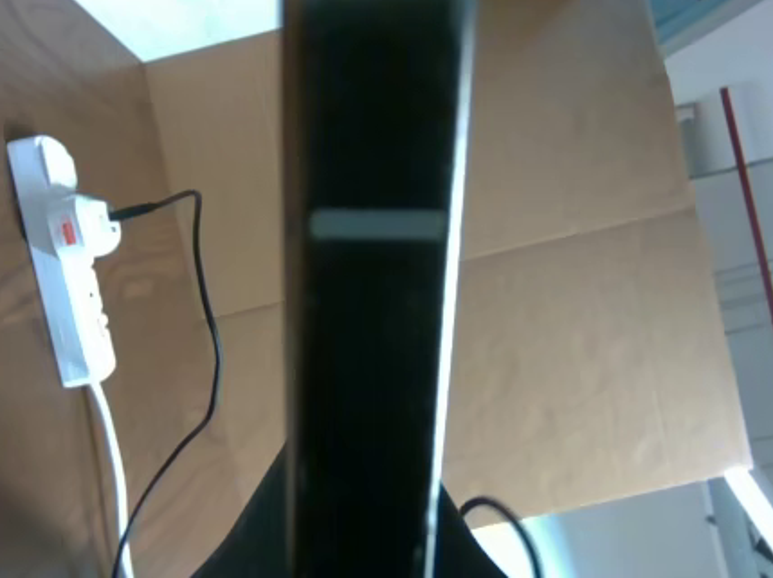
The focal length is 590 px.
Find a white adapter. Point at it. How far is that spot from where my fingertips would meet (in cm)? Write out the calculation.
Where the fingertips would meet: at (348, 461), depth: about 9.5 cm
White adapter: at (71, 229), depth: about 45.5 cm
Ahead = object depth - fingertip depth = 45.5 - 9.5 = 36.0 cm
Right of the fingertips: about -22.0 cm
Down from the fingertips: about -5.3 cm
Total distance = sqrt(ahead^2 + right^2 + down^2) = sqrt(36.0^2 + (-22.0)^2 + (-5.3)^2) = 42.5 cm
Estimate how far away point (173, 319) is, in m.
0.777
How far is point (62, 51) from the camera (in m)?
0.620
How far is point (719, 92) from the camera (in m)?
2.855
